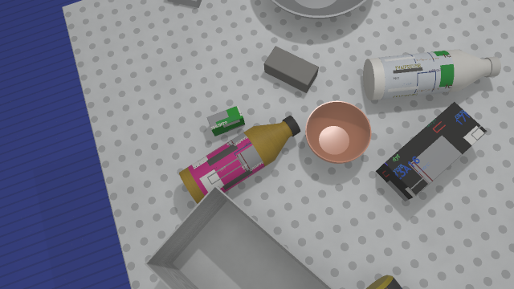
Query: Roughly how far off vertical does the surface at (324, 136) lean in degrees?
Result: 89 deg.
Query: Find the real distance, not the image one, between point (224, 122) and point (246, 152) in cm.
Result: 7.1 cm.
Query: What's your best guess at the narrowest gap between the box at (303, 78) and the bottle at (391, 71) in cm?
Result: 7.2 cm.
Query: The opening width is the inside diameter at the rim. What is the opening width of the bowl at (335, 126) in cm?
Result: 9.1 cm.
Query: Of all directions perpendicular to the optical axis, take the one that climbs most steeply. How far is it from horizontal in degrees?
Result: 17 deg.
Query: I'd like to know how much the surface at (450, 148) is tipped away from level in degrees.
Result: 0 deg.
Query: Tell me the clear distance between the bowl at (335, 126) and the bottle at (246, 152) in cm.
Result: 0.8 cm.
